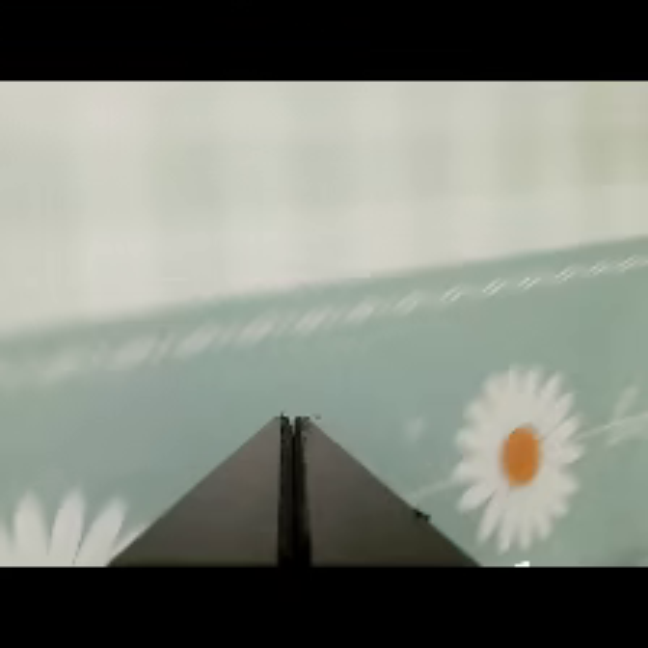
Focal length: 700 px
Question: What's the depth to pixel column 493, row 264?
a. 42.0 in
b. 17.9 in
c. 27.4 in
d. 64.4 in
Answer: b

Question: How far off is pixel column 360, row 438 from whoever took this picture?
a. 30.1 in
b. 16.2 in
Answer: b

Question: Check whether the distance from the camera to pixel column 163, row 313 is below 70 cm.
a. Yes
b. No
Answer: a

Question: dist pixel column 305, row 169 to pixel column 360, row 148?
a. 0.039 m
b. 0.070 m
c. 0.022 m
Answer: a

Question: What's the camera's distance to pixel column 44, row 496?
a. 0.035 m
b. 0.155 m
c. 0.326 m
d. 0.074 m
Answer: c

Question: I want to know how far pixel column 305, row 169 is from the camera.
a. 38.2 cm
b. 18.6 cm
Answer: a

